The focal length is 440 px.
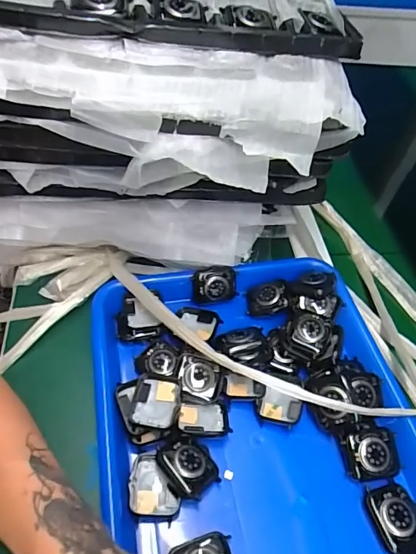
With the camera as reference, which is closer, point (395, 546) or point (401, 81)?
point (395, 546)

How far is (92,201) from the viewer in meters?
0.383

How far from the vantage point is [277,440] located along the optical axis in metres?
0.365

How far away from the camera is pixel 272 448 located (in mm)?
363

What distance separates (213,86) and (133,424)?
0.265 metres

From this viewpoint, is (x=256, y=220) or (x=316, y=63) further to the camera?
(x=256, y=220)

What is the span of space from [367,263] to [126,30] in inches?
13.58

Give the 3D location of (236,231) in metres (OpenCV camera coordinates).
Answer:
(0.027, -0.044, 0.415)

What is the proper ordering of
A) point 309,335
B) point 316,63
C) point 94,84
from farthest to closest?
point 309,335 > point 316,63 > point 94,84

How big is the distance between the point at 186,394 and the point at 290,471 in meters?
0.102

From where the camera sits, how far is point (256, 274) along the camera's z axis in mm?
449

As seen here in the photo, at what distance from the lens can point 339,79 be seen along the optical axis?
338 millimetres

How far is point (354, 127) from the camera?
0.333m

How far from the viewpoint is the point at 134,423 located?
34.7 centimetres

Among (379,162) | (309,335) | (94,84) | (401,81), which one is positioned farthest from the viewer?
(379,162)

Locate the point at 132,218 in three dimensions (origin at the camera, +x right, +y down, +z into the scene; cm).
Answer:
(-6.9, -5.4, 39.8)

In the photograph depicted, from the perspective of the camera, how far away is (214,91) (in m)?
0.320

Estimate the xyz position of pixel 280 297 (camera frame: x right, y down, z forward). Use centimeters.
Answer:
(7.0, 1.9, 42.6)

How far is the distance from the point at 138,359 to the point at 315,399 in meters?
0.155

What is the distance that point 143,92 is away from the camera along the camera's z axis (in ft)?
1.029

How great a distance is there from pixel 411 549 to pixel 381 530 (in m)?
0.021

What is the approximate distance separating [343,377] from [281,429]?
6.7 centimetres

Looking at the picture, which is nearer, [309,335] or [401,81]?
[309,335]
